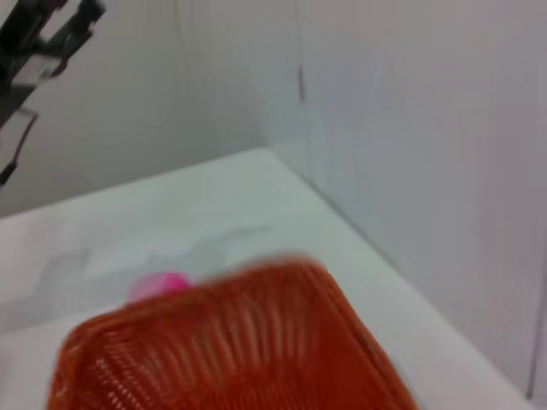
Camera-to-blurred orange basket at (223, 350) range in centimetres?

47.2

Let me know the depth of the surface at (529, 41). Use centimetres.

30.8

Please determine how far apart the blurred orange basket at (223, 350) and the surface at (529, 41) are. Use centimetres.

34.4

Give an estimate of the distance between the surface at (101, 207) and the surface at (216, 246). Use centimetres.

27.0

